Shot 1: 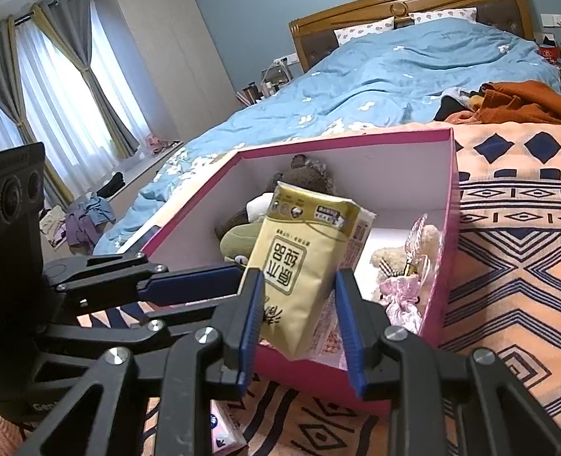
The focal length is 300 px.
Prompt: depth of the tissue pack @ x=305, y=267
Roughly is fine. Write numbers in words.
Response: Five inches.

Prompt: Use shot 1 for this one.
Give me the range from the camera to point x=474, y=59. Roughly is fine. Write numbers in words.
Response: Forty inches.

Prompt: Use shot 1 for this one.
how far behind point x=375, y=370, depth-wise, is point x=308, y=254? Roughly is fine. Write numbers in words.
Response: Two inches.

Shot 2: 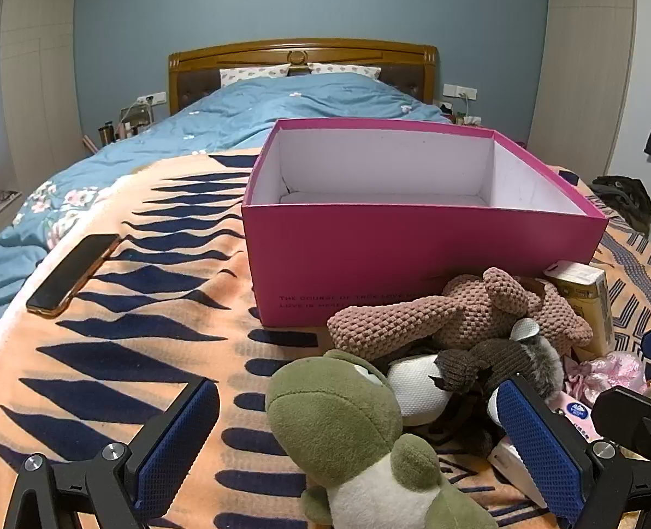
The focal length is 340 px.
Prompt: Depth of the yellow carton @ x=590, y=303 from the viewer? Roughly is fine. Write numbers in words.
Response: Seven inches.

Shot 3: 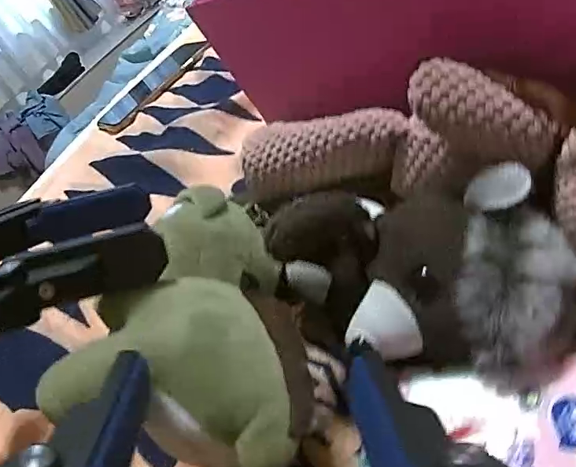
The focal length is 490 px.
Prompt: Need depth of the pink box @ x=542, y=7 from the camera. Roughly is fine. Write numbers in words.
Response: Five inches.

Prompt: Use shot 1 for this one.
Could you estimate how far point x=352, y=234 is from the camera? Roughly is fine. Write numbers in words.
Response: Five inches.

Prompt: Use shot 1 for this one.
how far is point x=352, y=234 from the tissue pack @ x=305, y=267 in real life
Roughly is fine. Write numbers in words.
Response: One inch.

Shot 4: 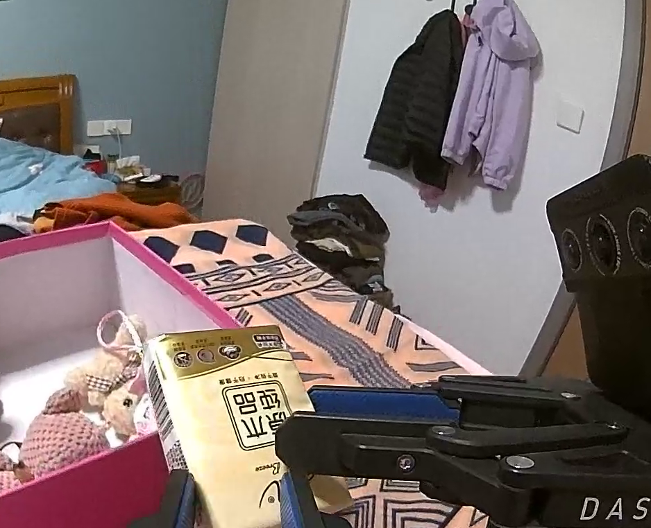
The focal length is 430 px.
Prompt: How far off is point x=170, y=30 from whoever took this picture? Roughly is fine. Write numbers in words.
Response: Eighty inches.

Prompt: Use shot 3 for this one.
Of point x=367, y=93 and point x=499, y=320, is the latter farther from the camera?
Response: No.

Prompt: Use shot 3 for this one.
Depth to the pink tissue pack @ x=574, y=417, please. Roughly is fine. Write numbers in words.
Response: Four inches.

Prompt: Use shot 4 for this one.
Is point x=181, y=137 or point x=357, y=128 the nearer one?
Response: Point x=357, y=128.

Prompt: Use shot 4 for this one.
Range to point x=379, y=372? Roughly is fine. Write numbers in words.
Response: Seventeen inches.

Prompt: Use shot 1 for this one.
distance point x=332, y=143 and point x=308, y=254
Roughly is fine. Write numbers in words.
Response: Nine inches.

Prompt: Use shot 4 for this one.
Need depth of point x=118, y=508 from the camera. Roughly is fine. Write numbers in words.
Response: Six inches.

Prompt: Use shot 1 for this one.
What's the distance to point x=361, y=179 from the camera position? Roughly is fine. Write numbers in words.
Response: Thirteen inches.

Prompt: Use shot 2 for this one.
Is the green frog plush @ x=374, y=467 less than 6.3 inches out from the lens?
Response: Yes.

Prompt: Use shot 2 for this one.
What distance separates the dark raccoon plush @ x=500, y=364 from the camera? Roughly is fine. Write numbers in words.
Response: Seven inches.

